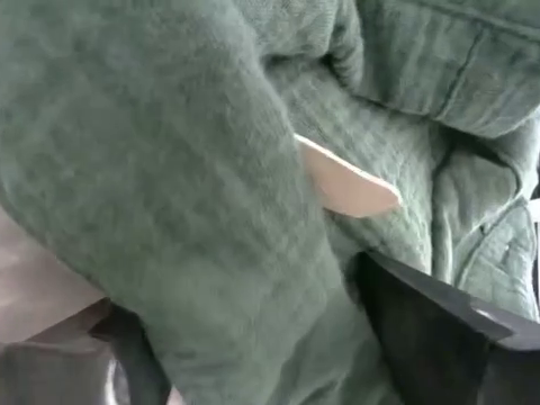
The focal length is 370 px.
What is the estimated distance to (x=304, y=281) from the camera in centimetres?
8.9

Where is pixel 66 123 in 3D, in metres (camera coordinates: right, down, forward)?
(-0.039, -0.015, 0.066)

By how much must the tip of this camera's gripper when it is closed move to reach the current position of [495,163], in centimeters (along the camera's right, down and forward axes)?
(9.2, -3.6, 4.8)

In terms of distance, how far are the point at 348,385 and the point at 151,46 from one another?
9.3 centimetres

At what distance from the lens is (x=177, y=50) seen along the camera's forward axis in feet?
0.215

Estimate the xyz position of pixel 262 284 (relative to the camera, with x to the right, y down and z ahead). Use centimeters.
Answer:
(-0.2, 1.9, 8.4)

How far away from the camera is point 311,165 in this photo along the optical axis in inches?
3.72

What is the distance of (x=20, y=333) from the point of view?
0.226ft

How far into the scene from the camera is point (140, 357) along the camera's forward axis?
2.64 inches

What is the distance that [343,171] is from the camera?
9.7 cm

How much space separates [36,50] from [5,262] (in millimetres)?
42

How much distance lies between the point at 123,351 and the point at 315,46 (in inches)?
3.32

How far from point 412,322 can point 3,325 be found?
8.4 centimetres

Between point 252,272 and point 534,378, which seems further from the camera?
point 252,272

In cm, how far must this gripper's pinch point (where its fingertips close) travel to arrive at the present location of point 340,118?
5.0

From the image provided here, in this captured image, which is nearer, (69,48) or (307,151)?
(69,48)

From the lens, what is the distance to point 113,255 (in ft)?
0.243

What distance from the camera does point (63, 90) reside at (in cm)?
6.5

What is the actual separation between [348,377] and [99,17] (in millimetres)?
99

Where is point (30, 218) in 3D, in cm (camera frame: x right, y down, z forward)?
(-4.9, 0.3, 7.1)

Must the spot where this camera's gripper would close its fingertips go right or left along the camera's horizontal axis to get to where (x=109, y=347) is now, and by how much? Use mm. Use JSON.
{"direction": "left", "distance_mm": 26}

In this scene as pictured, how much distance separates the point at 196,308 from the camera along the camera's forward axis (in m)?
0.076

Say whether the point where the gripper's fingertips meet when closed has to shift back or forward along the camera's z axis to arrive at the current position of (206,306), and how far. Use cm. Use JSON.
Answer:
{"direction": "back", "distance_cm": 3.3}

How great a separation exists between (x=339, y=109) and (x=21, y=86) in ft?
0.274

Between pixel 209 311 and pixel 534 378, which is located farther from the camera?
pixel 209 311
